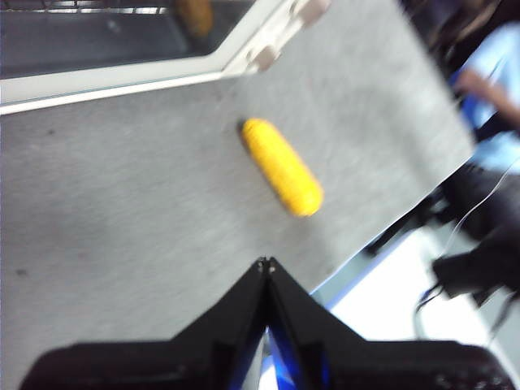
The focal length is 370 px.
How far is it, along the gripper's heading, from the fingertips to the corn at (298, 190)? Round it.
Approx. 30 centimetres.

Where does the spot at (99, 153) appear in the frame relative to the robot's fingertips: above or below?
In the frame, the spot at (99, 153) is above the robot's fingertips.

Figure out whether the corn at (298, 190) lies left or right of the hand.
The answer is right.

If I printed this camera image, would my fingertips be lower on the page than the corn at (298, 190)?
Yes.

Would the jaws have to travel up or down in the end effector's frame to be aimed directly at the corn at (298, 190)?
Move down.

